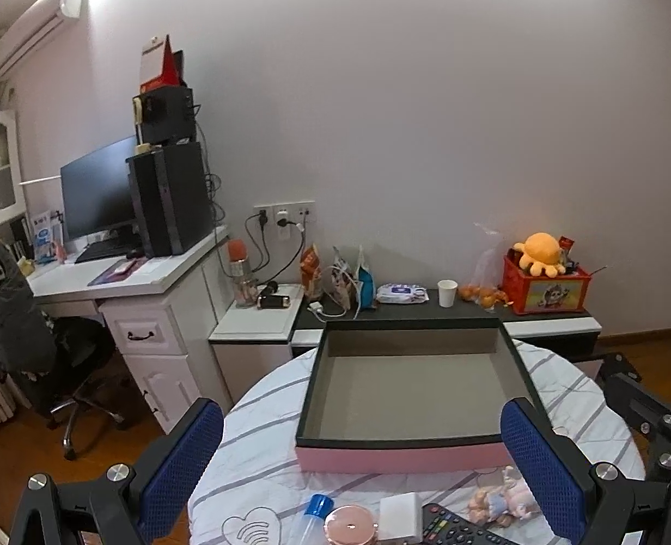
<question>quick check: the surface at (279, 467) or the surface at (303, 240) closer to cam?</question>
<answer>The surface at (279, 467)</answer>
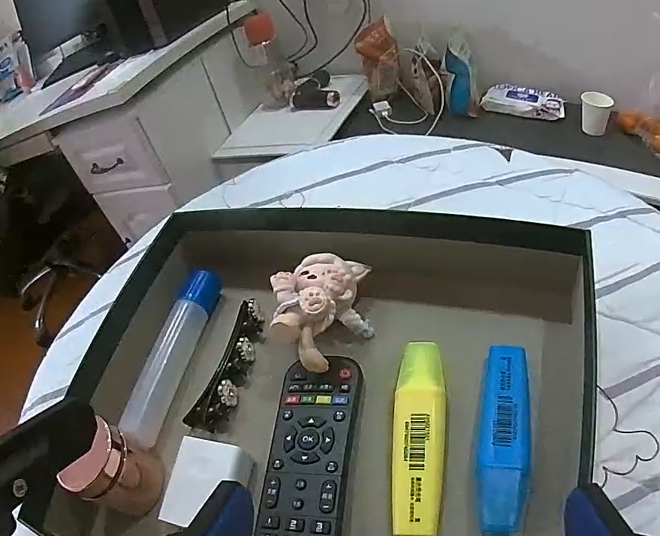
<question>quick check: the surface at (624, 34) or the surface at (313, 40) closer to cam?</question>
<answer>The surface at (624, 34)</answer>
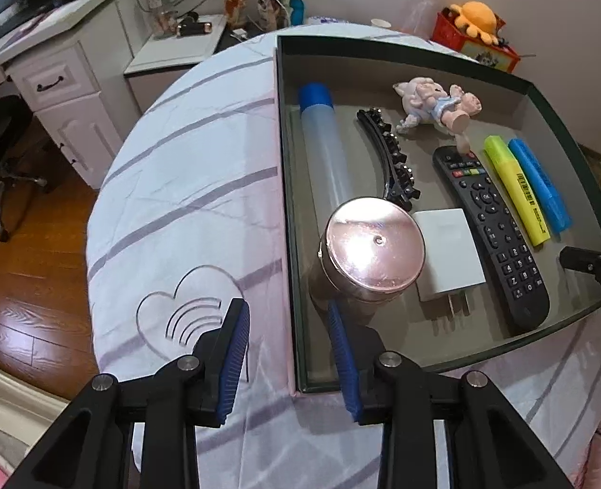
<question>quick check: the surface at (396, 231) or the surface at (308, 203) closer to cam?</question>
<answer>The surface at (396, 231)</answer>
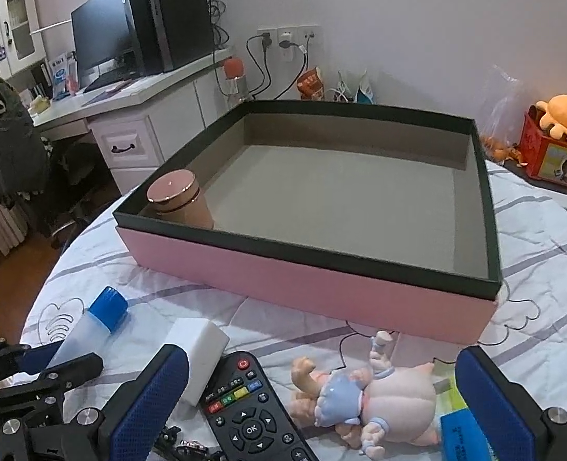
<question>quick check: the surface at (98, 369) or the surface at (540, 375) closer to cam?</question>
<answer>The surface at (540, 375)</answer>
